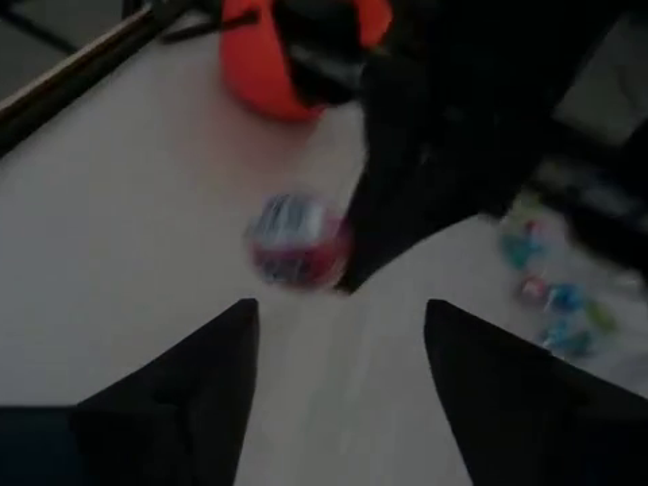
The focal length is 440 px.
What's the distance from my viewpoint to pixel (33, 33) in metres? about 1.560 meters
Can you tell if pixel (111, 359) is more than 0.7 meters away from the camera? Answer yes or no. no
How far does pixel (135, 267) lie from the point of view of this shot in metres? about 0.337 meters
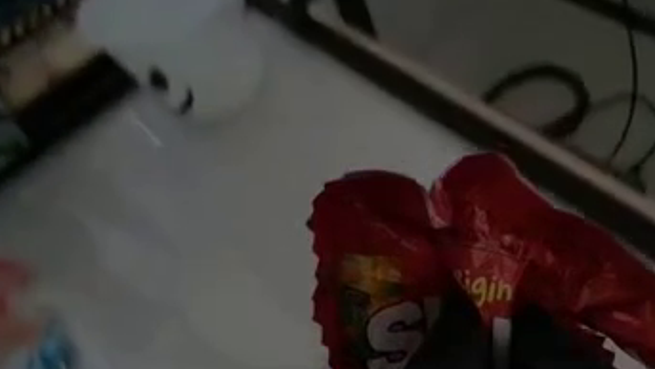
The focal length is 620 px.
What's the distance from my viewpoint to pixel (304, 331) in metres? about 0.476 meters
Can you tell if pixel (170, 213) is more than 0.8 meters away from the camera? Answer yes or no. no
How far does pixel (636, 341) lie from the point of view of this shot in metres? about 0.094 meters
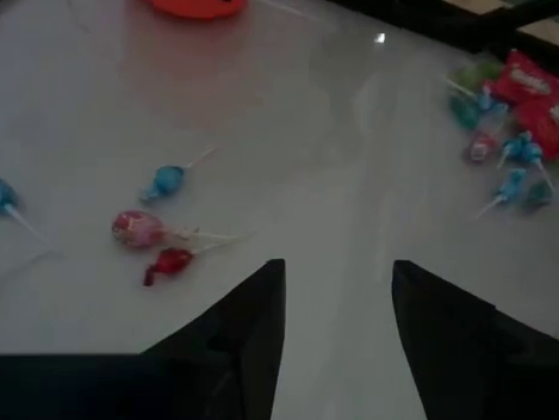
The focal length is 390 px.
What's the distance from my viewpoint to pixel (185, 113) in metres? about 0.374 meters
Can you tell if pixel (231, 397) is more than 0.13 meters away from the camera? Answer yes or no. no
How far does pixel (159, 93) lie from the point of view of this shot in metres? about 0.381 meters
